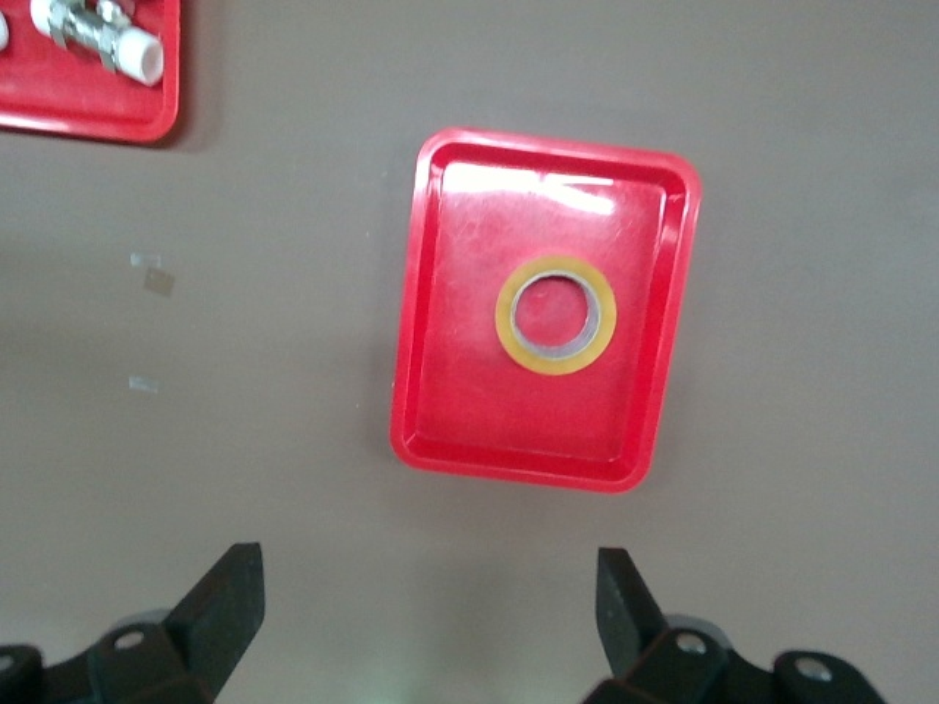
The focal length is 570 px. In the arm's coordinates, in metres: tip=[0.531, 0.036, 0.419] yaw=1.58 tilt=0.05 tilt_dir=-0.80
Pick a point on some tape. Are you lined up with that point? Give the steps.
Tape: at (514, 317)
Spot straight below the gripper: (474, 348)
Gap right in the picture ≈ 0.040 m
Gap up in the picture ≈ 0.032 m
Picture right, in the arm's axes = (cos(yaw), sin(yaw)) = (cos(1.58), sin(1.58)) = (-0.009, 1.000)
Picture up, in the arm's axes = (-sin(yaw), cos(yaw)) = (-1.000, -0.009)
Move = gap right × picture right + gap up × picture up = 0.040 × (-0.009, 1.000) + 0.032 × (-1.000, -0.009) = (-0.032, 0.040) m
Target = tip + move = (0.531, 0.036) + (-0.032, 0.040) = (0.499, 0.076) m
Distance to move = √((-0.032)² + 0.040²) = 0.051 m
Lined up (within 0.02 m)? 0.051 ≥ 0.02, so no
